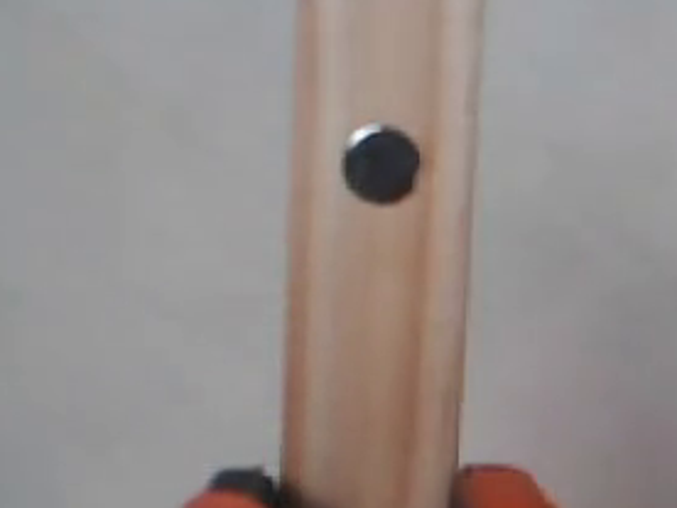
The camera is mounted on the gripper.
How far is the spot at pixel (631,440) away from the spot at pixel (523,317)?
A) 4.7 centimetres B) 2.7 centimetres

B

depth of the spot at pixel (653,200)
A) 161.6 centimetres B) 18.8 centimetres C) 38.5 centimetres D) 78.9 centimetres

B

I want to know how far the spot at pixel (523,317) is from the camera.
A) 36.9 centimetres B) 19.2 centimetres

B

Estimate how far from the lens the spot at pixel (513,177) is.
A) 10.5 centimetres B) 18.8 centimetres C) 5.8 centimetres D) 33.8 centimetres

B

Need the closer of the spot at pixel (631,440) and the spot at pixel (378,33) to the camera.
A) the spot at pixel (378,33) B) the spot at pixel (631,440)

A

